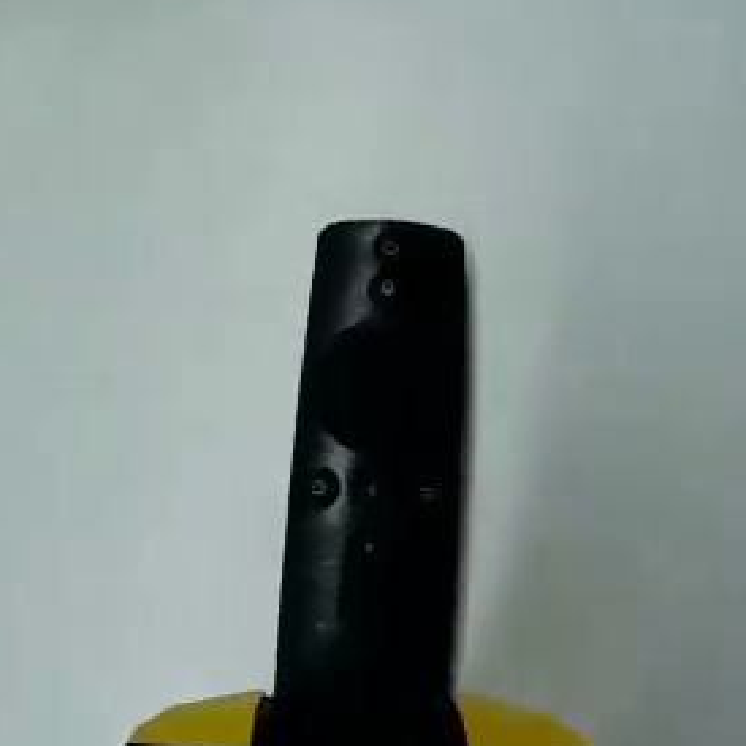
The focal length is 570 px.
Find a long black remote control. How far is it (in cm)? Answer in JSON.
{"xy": [362, 712], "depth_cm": 10.3}
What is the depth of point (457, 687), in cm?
13.2
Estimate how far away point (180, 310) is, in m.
0.159
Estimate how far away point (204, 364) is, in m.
0.155
